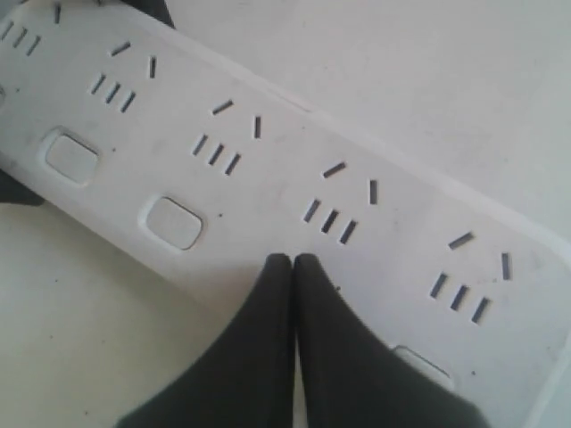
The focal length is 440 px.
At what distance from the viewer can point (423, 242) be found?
121 millimetres

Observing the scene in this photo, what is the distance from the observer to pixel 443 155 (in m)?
0.160

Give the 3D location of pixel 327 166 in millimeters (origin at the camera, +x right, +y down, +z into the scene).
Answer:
(13, -9, 128)

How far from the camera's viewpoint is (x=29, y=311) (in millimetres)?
162

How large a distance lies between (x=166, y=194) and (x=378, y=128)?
82 mm

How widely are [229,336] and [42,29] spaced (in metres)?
0.125

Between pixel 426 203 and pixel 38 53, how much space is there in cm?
13.2

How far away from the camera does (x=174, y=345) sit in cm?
15.3

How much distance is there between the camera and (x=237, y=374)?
0.073 m

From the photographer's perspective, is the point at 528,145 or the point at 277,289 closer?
the point at 277,289

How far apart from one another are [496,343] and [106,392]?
0.124 meters

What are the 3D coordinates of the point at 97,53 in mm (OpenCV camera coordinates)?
(-61, -47, 144)

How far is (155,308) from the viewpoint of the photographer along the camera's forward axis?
15.6 centimetres

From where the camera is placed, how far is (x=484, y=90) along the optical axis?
0.164 meters

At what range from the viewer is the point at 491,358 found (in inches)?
4.46

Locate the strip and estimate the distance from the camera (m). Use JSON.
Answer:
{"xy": [384, 160], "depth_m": 0.127}

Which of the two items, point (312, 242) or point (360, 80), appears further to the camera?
point (360, 80)
